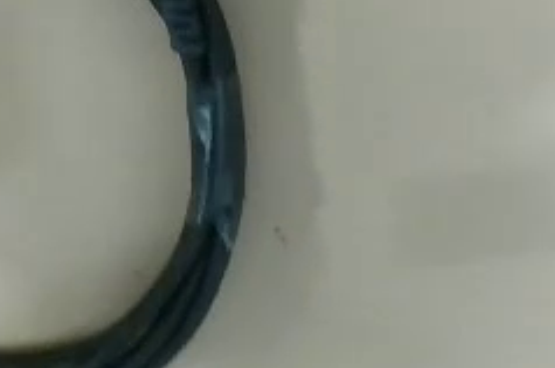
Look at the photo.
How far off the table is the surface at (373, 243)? It's 0 millimetres up.
